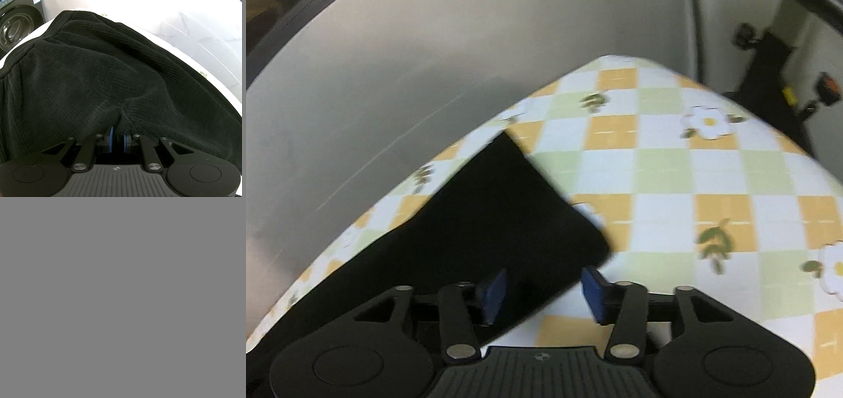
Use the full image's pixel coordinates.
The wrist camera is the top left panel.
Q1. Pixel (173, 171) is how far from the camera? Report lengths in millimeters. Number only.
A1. 52

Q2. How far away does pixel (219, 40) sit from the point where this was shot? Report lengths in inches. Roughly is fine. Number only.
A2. 15

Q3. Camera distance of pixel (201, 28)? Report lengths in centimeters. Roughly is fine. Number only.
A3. 42

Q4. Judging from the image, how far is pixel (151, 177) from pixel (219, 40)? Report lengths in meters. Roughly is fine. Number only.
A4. 0.61

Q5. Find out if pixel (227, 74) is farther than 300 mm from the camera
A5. Yep.

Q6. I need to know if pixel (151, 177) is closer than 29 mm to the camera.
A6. Nope.

